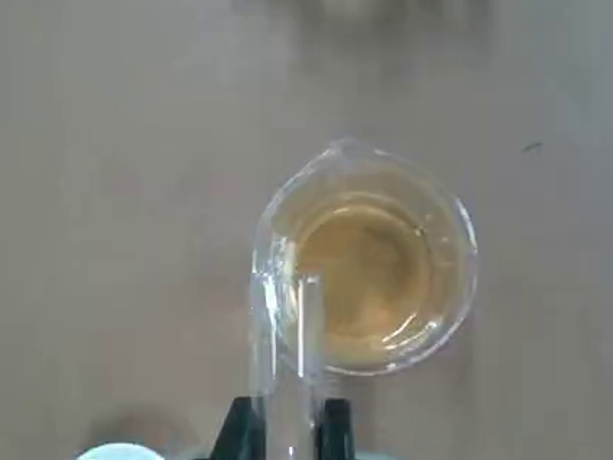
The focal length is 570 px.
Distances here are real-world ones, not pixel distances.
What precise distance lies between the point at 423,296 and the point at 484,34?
0.482 feet

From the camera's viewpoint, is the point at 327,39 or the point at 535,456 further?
the point at 327,39

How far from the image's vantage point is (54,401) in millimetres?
290

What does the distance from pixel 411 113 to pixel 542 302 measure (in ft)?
0.392

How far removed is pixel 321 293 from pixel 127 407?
0.122 m

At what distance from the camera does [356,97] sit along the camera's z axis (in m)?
0.303

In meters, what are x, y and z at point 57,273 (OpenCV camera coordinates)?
(-0.131, 0.023, 0.299)

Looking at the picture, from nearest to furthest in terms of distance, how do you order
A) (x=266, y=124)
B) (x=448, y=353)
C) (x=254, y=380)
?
(x=254, y=380)
(x=448, y=353)
(x=266, y=124)

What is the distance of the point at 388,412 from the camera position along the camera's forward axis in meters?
0.280

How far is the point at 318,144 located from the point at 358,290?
0.267ft

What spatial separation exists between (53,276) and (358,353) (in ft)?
0.540

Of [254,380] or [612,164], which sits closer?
[254,380]

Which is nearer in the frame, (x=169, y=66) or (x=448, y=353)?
(x=448, y=353)

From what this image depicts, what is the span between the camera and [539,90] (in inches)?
11.73

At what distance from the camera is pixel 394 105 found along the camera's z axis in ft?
0.989

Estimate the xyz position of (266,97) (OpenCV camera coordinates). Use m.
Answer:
(-0.021, -0.071, 0.306)

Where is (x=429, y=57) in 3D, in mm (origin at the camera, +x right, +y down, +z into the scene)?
(66, -93, 304)

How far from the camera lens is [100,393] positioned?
11.38 inches

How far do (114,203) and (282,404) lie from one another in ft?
0.600

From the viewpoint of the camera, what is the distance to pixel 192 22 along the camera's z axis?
314 mm

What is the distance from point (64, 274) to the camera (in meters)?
0.299

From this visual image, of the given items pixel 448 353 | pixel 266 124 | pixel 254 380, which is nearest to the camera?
pixel 254 380

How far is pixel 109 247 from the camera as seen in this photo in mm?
300
